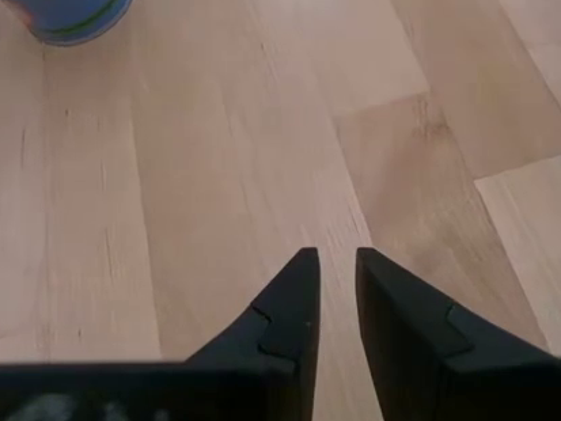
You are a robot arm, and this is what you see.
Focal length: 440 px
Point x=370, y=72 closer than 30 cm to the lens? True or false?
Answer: true
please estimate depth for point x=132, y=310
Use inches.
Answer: Roughly 7.3 in from the viewpoint.
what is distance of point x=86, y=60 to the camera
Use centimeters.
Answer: The depth is 24.1 cm.
